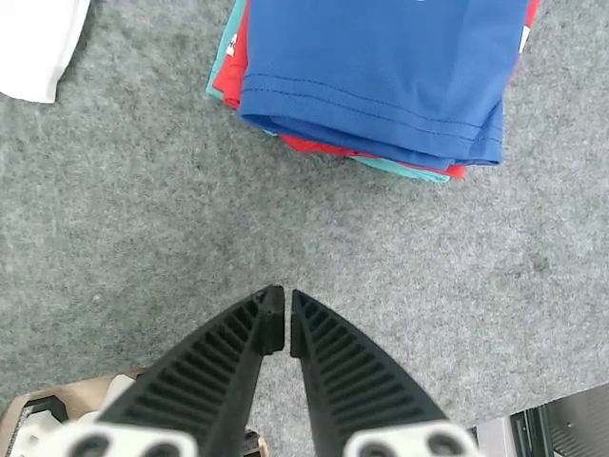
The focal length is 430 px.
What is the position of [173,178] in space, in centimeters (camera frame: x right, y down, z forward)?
(-7.6, -2.8, 23.5)

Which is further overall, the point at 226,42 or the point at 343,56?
the point at 226,42

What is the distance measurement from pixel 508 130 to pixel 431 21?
0.117 meters

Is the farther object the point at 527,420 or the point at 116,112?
the point at 527,420

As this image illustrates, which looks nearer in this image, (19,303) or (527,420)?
(19,303)

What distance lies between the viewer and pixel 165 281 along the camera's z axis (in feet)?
0.777

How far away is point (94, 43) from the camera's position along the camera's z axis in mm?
220

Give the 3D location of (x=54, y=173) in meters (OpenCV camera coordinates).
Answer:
(-0.132, -0.028, 0.219)

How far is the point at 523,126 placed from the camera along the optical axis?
292mm

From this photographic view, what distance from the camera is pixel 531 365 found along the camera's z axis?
309mm

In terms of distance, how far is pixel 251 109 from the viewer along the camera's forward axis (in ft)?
0.608

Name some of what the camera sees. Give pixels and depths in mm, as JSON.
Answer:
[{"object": "white shirt", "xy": [38, 43], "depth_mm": 213}]

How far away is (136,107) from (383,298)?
18.2 centimetres

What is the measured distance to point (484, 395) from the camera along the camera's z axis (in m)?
0.300

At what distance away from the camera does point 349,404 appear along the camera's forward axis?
0.089 m

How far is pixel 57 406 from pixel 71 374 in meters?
0.019

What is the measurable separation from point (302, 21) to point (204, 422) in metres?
0.168

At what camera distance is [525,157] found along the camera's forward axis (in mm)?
294
